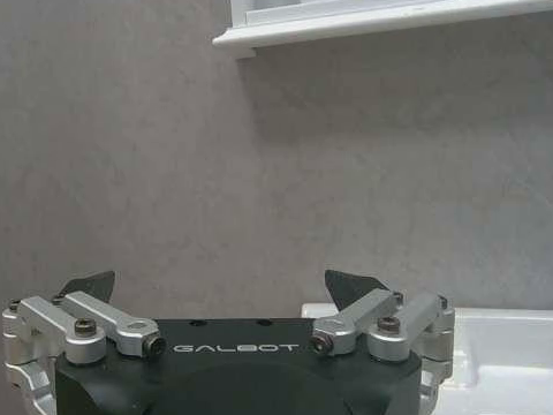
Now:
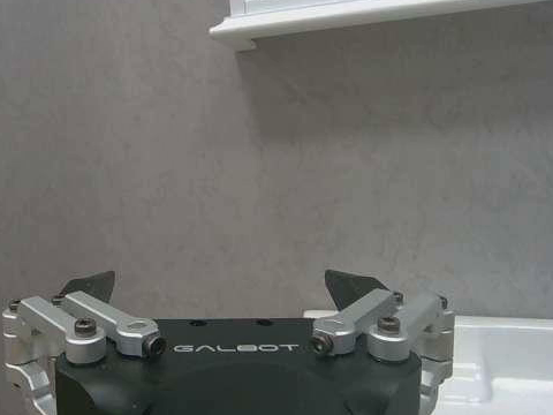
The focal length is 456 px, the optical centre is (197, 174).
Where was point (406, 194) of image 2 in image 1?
[397, 193]
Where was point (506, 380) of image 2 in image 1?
[493, 368]
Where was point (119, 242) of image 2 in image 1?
[125, 240]
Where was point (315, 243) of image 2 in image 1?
[312, 240]
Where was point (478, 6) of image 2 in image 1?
[461, 18]
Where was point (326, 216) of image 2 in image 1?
[322, 214]
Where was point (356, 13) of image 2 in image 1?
[349, 25]
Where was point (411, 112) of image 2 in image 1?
[402, 116]
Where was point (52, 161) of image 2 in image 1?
[62, 163]
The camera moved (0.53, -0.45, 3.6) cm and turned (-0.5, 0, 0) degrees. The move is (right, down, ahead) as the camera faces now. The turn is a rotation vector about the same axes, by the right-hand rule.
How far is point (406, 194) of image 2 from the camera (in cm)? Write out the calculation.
Same point in image 1: (397, 193)
Lens distortion: small
Corrected for the turn = (397, 193) rotated by (0.5, 0, 0) degrees = (397, 189)
Shift in x = 397 - 406 = -9 px, too small to triangulate
Depth ≈ 57.7 cm
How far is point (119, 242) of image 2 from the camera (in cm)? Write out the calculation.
Same point in image 1: (125, 240)
Lens distortion: small
Corrected for the turn = (125, 240) rotated by (0.5, 0, 0) degrees = (125, 236)
Shift in x = 125 - 119 = 6 px, too small to triangulate
Depth ≈ 71.1 cm
